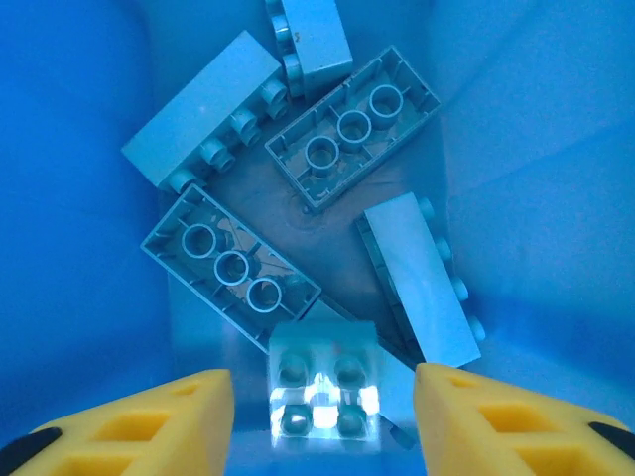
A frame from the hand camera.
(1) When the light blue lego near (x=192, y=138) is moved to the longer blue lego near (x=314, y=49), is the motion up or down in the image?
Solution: up
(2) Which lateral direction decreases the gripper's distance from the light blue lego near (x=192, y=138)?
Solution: left
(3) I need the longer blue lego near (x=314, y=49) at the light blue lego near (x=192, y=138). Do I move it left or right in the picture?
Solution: left
